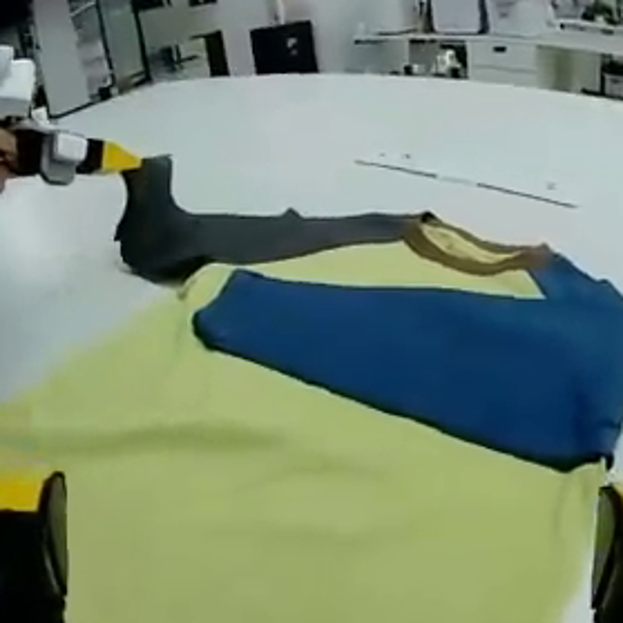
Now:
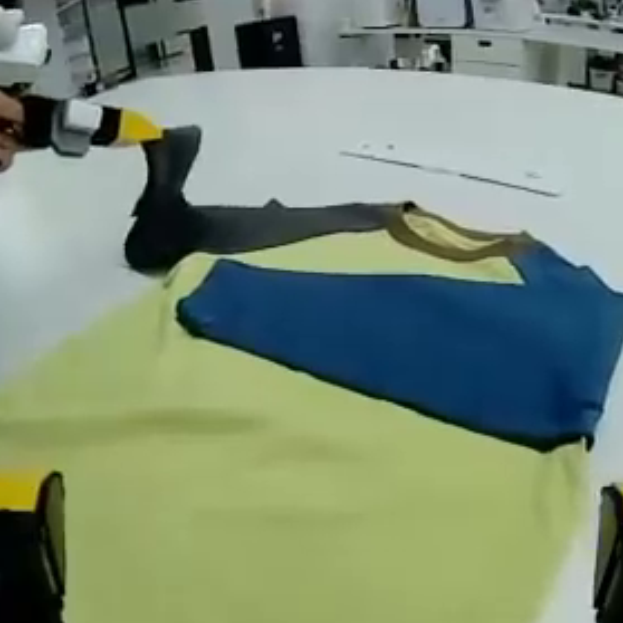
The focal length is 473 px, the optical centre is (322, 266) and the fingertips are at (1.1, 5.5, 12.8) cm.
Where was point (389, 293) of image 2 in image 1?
[407, 307]
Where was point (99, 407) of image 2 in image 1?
[112, 419]
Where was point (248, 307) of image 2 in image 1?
[265, 319]
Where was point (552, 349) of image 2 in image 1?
[571, 366]
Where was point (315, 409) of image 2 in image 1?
[332, 425]
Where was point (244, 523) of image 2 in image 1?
[259, 538]
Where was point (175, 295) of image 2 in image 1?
[191, 307]
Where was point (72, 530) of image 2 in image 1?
[77, 534]
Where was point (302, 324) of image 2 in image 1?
[319, 338]
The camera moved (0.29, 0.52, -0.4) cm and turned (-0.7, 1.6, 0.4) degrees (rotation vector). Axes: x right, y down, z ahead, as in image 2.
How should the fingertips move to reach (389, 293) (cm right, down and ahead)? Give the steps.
Match in image 1: (407, 307)
Lens distortion: small
With the camera's turn undone = (407, 307) rotated by (0.7, -1.6, -0.4) degrees = (394, 300)
Shift in y = 300 - 293 = 7 px, too small to triangulate
Estimated depth ≈ 34.1 cm
Right of the camera = (x - centre x) * depth / focal length = (389 - 322) * 34.1 / 473 = 4.8 cm
Down from the camera = (y - centre y) * depth / focal length = (293 - 266) * 34.1 / 473 = 1.9 cm
Offset = (right, down, depth) - fingertips = (4.8, 1.9, 34.1) - (1.1, 5.5, 12.8) = (3.7, -3.6, 21.3) cm
Between the fingers? no
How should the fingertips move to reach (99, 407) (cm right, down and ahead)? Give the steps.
Match in image 1: (112, 419)
Lens distortion: too large to triangulate
Estimated depth ≈ 27.5 cm
Right of the camera ≈ -14.6 cm
Down from the camera ≈ 9.2 cm
Offset = (right, down, depth) - fingertips = (-14.6, 9.2, 27.5) - (1.1, 5.5, 12.8) = (-15.7, 3.7, 14.7) cm
Between the fingers? no
